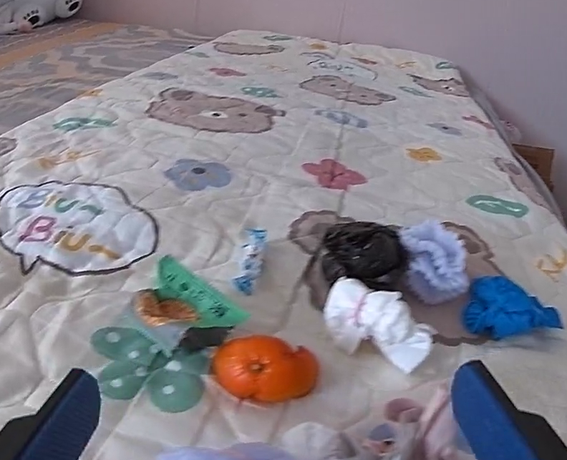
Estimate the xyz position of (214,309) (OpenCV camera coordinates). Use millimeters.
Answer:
(-46, 53, 290)

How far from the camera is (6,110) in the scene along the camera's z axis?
0.716m

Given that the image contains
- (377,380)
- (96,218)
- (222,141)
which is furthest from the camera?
(222,141)

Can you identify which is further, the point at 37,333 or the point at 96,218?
the point at 96,218

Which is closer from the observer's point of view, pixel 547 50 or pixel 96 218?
pixel 96 218

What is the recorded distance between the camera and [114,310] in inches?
12.31

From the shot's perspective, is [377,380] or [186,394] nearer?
[186,394]

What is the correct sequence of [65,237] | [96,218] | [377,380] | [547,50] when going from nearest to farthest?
[377,380] < [65,237] < [96,218] < [547,50]

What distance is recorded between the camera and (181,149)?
0.579m

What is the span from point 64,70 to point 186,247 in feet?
3.011

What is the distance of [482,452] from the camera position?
8.2cm

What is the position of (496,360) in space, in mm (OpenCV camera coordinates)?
(174, 105, 317)

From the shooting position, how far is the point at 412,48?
1.518 m

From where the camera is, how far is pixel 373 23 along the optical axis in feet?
4.967

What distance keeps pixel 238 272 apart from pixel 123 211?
142mm

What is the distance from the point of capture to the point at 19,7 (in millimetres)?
1518

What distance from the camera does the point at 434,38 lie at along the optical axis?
4.836ft

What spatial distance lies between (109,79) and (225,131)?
0.495m

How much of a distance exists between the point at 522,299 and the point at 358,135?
1.524ft

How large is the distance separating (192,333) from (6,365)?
0.133 meters

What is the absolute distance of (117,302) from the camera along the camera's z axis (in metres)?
0.320

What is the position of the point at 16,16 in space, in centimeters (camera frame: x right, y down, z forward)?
(-117.1, -96.5, 152.0)

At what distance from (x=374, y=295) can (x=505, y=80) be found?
1525 mm
